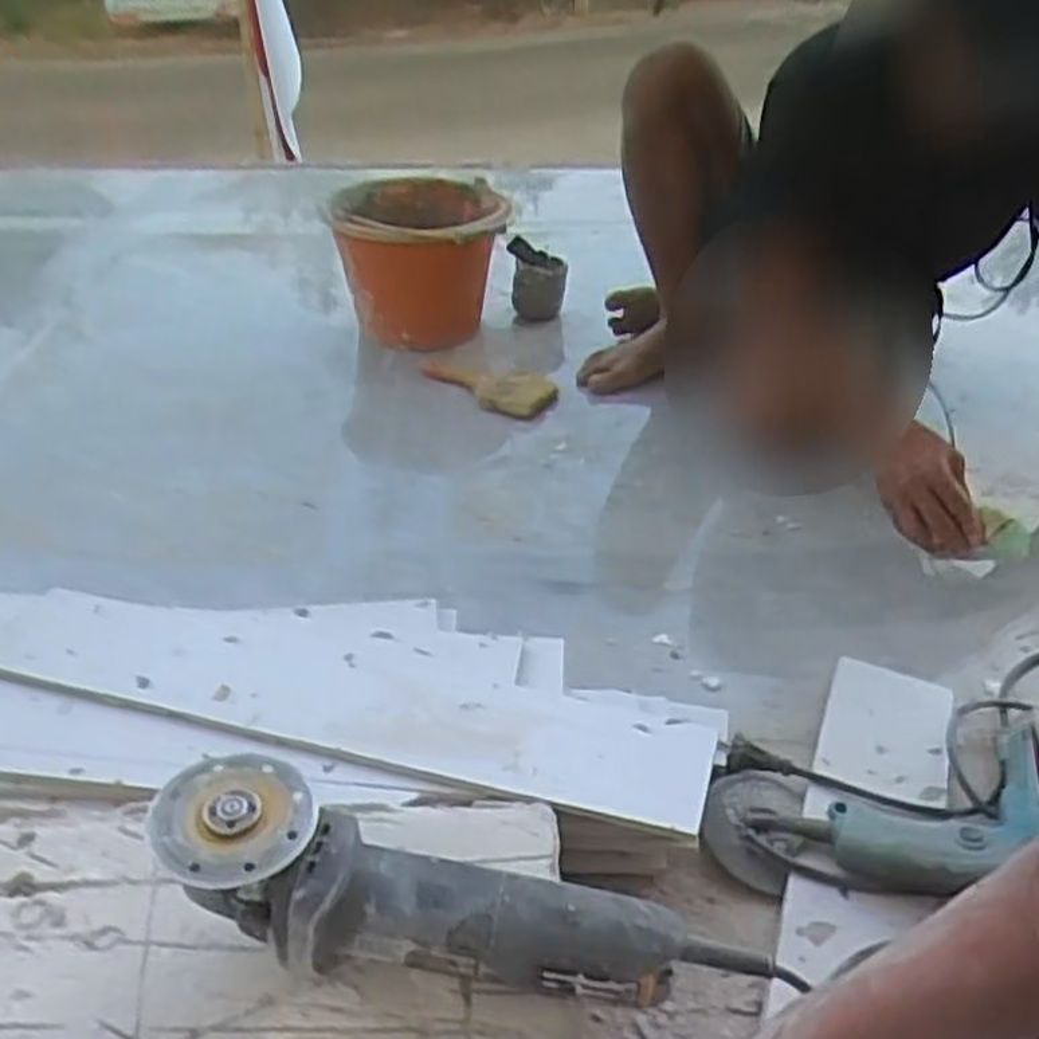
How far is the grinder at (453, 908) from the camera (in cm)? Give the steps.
Edge pixels: (198, 763), (768, 975)
Real size ~ 32.8 cm
Size in the image = sqrt((768 - 198)**2 + (975 - 763)**2) = 608 px
Focal length ~ 970 px
Distance from the camera = focal length * real size / size in the image = 970 * 32.8 / 608 = 52.3 cm
